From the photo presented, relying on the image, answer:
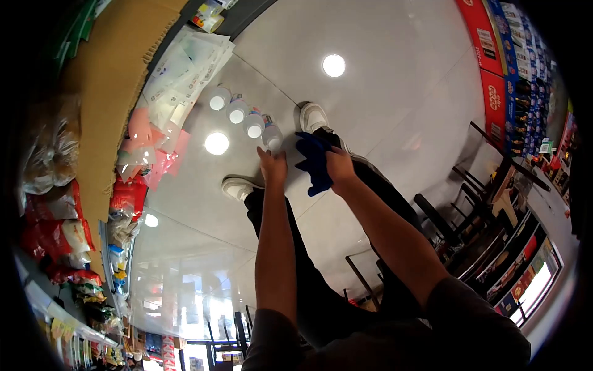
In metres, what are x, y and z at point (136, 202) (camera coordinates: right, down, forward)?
(-0.521, 0.035, 0.458)

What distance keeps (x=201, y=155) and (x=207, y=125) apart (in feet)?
0.431

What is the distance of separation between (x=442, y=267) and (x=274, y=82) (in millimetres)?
701

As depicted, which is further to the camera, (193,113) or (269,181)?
(193,113)

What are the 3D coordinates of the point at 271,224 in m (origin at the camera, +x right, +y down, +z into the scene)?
(-0.053, 0.072, 0.404)

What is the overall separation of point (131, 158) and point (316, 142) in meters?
0.523

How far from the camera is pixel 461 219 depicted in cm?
196.5

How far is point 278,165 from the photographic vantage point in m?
0.479

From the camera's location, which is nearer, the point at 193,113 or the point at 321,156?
the point at 321,156

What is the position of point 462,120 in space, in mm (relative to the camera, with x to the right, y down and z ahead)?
(1207, -515, 889)

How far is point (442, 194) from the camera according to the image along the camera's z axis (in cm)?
196.7

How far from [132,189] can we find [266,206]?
1.519 feet

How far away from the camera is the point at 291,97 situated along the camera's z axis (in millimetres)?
627

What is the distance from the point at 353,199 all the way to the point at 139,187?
638mm

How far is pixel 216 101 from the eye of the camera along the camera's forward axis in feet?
1.294

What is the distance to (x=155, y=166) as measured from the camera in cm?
48.2

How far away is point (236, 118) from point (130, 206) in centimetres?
48.3

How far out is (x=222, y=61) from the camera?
0.381 metres

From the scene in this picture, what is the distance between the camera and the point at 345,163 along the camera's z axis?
39.1 centimetres

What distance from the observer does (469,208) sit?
1.676 metres
